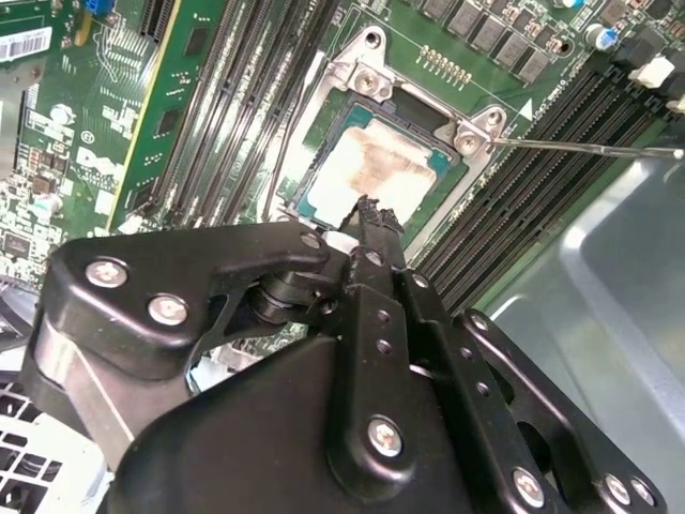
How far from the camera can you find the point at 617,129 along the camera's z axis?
0.17m

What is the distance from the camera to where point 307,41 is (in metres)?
0.15

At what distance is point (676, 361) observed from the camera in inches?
5.24

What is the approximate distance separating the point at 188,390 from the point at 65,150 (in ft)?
0.49

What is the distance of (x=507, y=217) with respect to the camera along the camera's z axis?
0.19m

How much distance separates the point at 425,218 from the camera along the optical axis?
0.19 m

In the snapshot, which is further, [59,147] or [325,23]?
[59,147]

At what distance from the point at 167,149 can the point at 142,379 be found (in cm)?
12.0

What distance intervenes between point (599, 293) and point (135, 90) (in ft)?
0.65

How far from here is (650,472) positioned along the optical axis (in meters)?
0.13

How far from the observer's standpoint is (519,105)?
0.16 m

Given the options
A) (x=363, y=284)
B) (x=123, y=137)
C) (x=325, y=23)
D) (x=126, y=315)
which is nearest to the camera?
(x=126, y=315)

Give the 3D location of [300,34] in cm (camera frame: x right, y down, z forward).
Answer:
(-1.4, -7.7, 14.8)

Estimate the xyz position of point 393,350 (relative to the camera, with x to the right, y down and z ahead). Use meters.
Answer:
(0.010, 0.019, 0.083)

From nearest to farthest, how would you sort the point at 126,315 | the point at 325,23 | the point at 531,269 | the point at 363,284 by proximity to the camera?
1. the point at 126,315
2. the point at 363,284
3. the point at 325,23
4. the point at 531,269

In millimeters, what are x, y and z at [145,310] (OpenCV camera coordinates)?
(-31, 9, 66)

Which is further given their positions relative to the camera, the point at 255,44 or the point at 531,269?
the point at 531,269

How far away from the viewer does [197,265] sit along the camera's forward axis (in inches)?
3.25

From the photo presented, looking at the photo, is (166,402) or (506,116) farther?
(506,116)

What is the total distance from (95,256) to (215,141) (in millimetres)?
109

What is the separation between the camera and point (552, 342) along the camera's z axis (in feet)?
0.58

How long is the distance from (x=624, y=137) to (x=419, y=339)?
13.1 cm

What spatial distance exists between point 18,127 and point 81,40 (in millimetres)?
54
